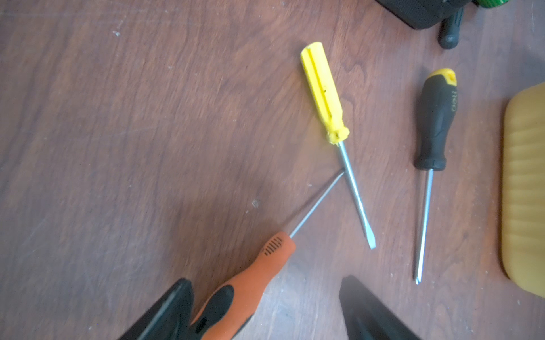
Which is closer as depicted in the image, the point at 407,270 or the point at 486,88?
the point at 407,270

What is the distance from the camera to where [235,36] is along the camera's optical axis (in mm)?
136

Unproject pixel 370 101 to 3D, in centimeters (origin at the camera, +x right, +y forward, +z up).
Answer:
(9.2, 17.3, 6.2)

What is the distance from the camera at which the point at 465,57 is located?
217 millimetres

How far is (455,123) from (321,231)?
0.645ft

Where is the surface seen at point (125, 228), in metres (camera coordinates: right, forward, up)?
(-0.084, 0.112, -0.030)

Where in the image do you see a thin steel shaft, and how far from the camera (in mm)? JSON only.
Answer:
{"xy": [317, 203], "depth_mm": 150}

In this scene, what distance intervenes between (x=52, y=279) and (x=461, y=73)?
1.261 feet

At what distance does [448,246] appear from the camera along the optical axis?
19.9cm

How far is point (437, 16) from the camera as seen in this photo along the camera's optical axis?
171 millimetres

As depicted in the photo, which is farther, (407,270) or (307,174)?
(407,270)

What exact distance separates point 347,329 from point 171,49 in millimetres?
177

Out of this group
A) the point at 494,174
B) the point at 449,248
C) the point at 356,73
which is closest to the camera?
the point at 356,73

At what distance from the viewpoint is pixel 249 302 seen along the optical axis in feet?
0.368

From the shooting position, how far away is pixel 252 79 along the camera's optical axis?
13.9 cm

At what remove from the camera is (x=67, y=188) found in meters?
0.104

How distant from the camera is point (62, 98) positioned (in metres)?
0.105

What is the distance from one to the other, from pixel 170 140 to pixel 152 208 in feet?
0.135
